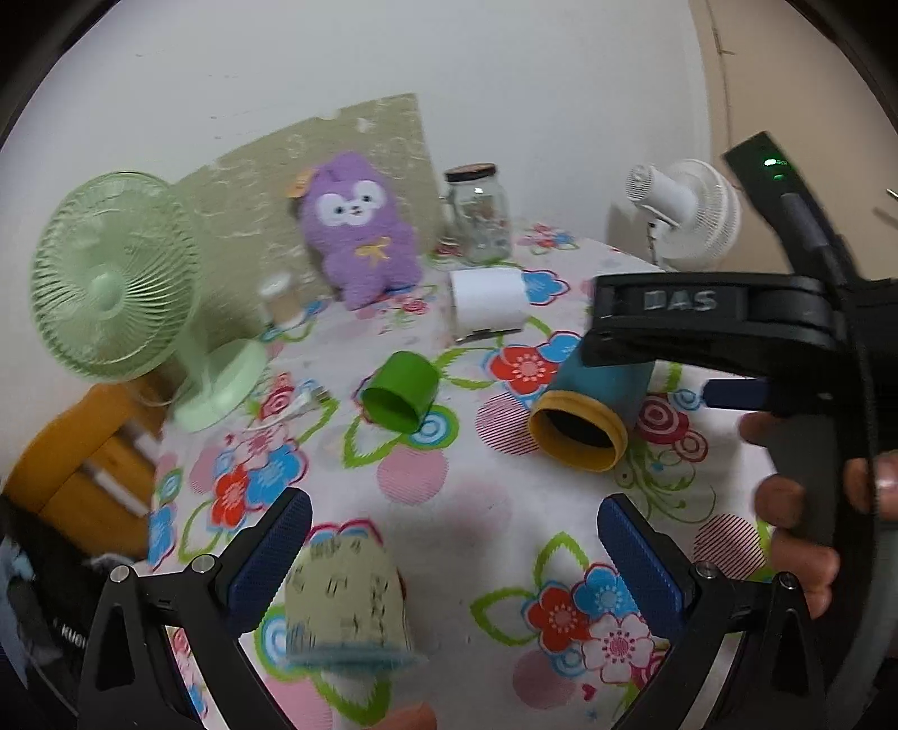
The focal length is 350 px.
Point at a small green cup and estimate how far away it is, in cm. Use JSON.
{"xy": [407, 391], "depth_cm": 25.0}
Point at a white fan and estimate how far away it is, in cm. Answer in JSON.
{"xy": [690, 201], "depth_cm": 53.6}
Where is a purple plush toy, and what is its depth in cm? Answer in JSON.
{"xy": [351, 214], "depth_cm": 39.1}
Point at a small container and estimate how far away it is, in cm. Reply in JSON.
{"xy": [475, 196], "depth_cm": 40.8}
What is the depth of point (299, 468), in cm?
27.3
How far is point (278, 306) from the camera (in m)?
0.44
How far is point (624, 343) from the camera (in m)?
0.12
